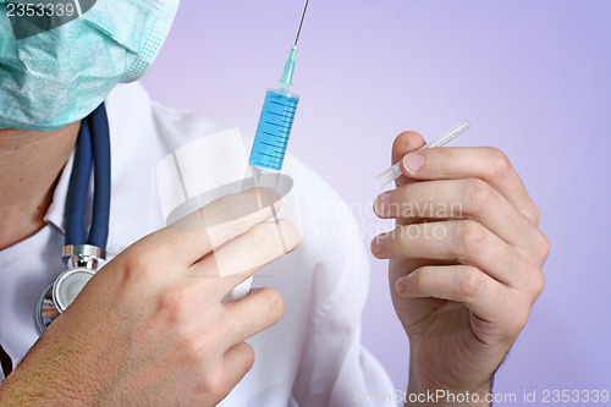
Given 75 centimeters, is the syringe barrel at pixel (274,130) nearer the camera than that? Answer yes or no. Yes
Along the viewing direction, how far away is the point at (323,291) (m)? Around 0.688 meters
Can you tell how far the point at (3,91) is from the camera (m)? Around 0.539 meters
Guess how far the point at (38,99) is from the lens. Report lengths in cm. Around 54.3 centimeters
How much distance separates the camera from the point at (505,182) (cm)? Around 56.7 centimeters
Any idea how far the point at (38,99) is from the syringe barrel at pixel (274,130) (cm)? Around 13.4 centimeters
